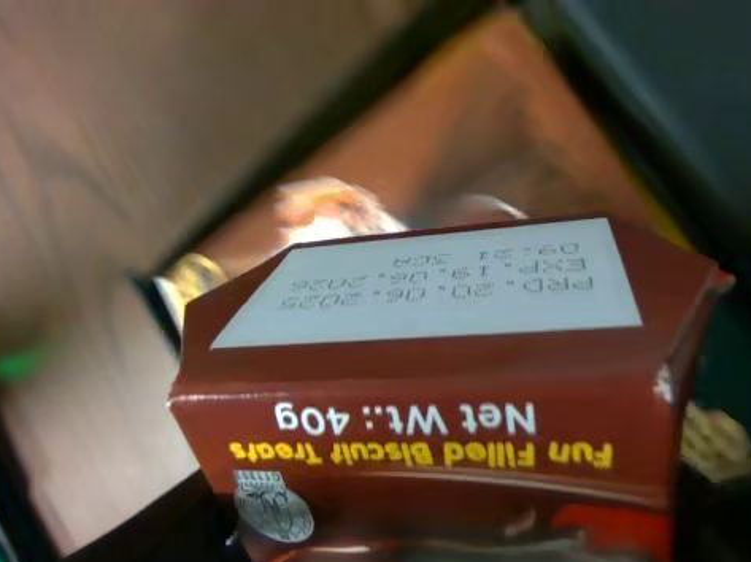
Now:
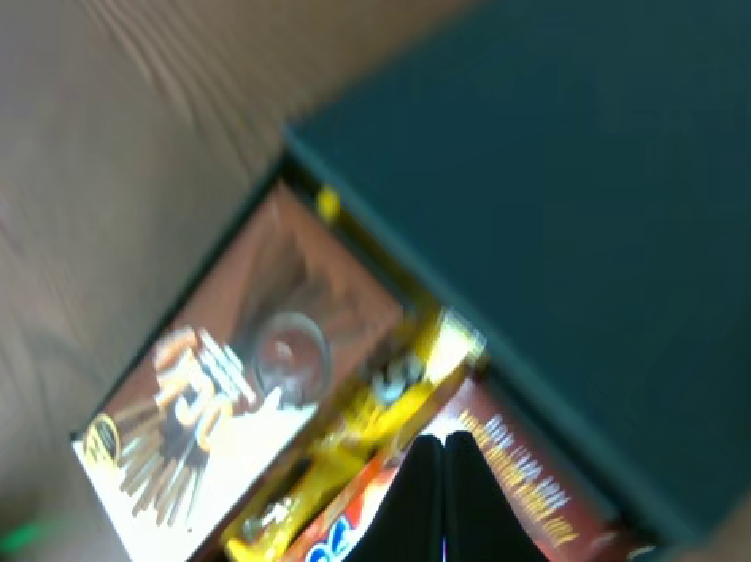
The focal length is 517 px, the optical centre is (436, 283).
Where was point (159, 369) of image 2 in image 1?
[288, 219]
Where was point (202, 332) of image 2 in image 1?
[354, 186]
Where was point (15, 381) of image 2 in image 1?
[8, 193]
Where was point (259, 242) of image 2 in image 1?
[452, 82]
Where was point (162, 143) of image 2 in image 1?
out of view
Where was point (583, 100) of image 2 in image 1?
out of view
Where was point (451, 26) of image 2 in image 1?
out of view
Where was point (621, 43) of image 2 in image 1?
out of view
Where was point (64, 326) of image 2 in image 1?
[76, 138]
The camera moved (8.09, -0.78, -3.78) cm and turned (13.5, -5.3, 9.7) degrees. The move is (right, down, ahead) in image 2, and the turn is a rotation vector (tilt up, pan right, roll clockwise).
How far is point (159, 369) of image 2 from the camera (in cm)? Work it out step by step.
Match in image 1: (288, 219)
Lens distortion: small
Without the rotation = (288, 219) rotated by (-13.5, 5.3, -9.7) degrees = (340, 362)
Shift in x = 340 - 159 = 181 px
Pixels from centre = 340 - 436 = -96 px
Depth = (focal length · move right - pixels from centre · move ahead) / shift = (517 · 8.09 - (-96) · (-3.78)) / 181 = (4182.53 - 362.88) / 181 = 3819.65 / 181 = 21.1 cm
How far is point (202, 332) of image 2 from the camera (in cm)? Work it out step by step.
Match in image 1: (354, 186)
Lens distortion: small
Without the rotation = (354, 186) rotated by (-13.5, 5.3, -9.7) degrees = (399, 320)
Shift in x = 399 - 202 = 197 px
Pixels from centre = 399 - 436 = -37 px
Depth = (focal length · move right - pixels from centre · move ahead) / shift = (517 · 8.09 - (-37) · (-3.78)) / 197 = (4182.53 - 139.86) / 197 = 4042.67 / 197 = 20.5 cm
